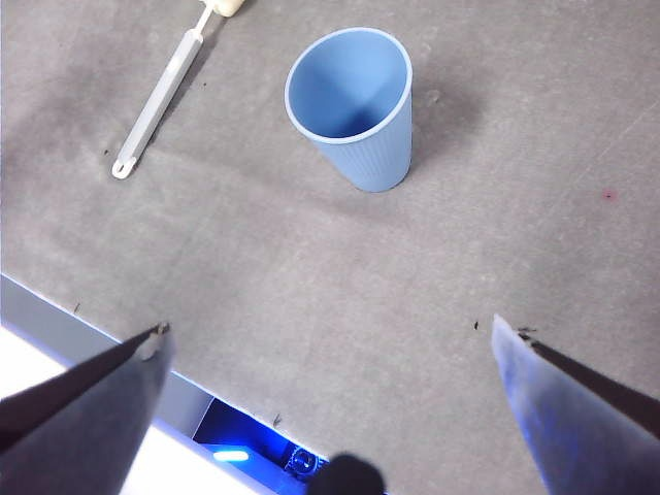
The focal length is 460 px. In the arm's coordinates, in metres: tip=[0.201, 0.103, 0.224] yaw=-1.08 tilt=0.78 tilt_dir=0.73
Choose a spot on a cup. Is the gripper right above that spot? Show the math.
Cup: at (347, 90)
Where the gripper would land: (405, 394)
Gap right in the image ≈ -0.028 m
Gap up in the image ≈ 0.215 m
Image right, in the arm's axes = (cos(yaw), sin(yaw)) = (cos(-1.08), sin(-1.08)) = (0.471, -0.882)
Image up, in the arm's axes = (-sin(yaw), cos(yaw)) = (0.882, 0.471)
Move = gap right · image right + gap up · image up = -0.028 · (0.471, -0.882) + 0.215 · (0.882, 0.471) = (0.176, 0.126) m
Goal = tip + move = (0.201, 0.103) + (0.176, 0.126) = (0.377, 0.229) m
Length of the move = √(0.176² + 0.126²) = 0.216 m
Lined up (within 0.02 m)? 0.216 ≥ 0.02, so no
